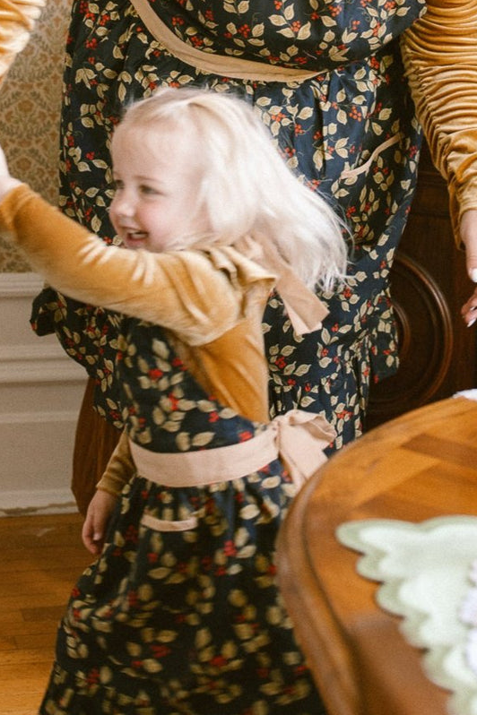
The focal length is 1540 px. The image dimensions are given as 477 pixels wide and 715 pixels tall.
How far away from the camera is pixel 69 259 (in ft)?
4.83

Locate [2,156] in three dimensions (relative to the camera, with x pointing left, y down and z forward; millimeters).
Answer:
(239, -203, 1546)

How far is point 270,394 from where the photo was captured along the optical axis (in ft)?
6.82

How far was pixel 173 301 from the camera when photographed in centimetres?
152

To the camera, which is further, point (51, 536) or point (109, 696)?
point (51, 536)

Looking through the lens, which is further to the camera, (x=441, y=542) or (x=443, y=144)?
(x=443, y=144)

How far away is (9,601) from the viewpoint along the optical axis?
260 centimetres

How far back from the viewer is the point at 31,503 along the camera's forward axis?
2993mm

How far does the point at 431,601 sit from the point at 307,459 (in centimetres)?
68

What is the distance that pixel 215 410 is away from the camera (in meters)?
1.60

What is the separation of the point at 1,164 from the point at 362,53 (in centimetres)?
63

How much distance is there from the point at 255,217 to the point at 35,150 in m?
1.31

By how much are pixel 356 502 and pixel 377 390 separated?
1.52 meters

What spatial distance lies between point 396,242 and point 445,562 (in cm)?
122

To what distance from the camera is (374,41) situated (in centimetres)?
198

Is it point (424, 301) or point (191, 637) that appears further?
point (424, 301)

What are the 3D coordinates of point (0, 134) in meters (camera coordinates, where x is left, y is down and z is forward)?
(0.44, -0.41, 2.83)

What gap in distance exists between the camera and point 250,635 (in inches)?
64.5

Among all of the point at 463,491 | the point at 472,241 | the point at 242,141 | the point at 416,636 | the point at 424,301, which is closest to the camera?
the point at 416,636

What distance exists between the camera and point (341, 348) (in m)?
2.13

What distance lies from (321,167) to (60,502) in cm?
118

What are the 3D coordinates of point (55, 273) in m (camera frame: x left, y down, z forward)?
(0.18, -0.08, 1.49)

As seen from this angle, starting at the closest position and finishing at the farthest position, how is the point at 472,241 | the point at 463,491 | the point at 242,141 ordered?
the point at 463,491
the point at 242,141
the point at 472,241
